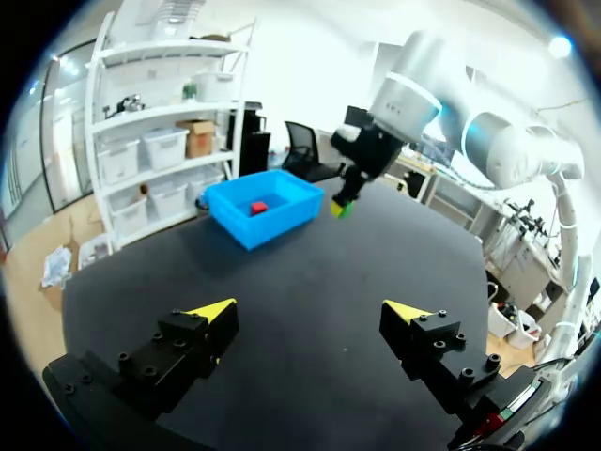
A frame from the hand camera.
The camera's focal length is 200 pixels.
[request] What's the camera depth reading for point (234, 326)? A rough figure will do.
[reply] ~10 centimetres
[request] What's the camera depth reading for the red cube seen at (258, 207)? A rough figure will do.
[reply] ~44 centimetres
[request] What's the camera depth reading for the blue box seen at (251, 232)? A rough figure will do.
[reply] ~34 centimetres
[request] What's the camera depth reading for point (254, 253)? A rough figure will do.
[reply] ~36 centimetres
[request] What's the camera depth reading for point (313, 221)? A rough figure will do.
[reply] ~50 centimetres
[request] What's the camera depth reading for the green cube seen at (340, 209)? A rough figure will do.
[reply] ~34 centimetres
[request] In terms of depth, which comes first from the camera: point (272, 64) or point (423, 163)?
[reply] point (272, 64)
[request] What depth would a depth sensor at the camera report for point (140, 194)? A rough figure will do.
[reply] ~94 centimetres
